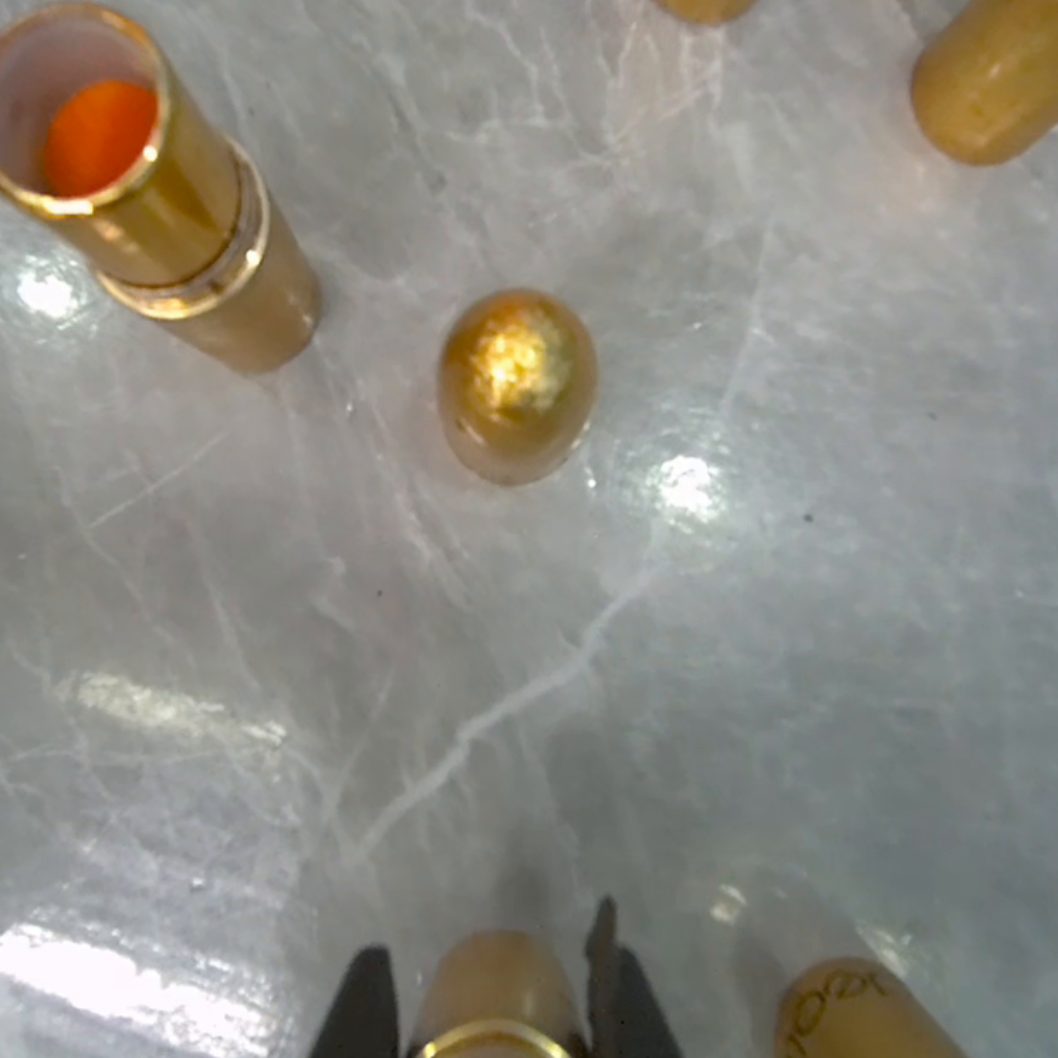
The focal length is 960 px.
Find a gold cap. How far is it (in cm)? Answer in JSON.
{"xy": [520, 364], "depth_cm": 9.4}
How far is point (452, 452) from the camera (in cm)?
13.1
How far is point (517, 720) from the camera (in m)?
0.13
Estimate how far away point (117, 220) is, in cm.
7.7
